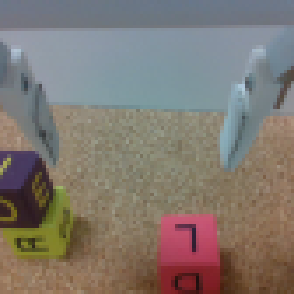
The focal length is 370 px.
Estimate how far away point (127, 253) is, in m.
0.24
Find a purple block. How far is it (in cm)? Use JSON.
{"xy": [26, 180], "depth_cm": 21.0}
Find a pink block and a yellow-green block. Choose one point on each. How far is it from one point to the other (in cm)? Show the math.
Pink block: at (187, 250), depth ≈ 20.5 cm
Yellow-green block: at (43, 229), depth ≈ 23.0 cm
Offset across the image ≈ 8.7 cm
Depth offset = 23.0 − 20.5 = 2.5 cm
Straight-line distance = √(offset across the image² + depth offset²) = √(8.7² + 2.5²) = 9.1 cm
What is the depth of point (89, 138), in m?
0.34
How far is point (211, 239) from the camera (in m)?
0.21
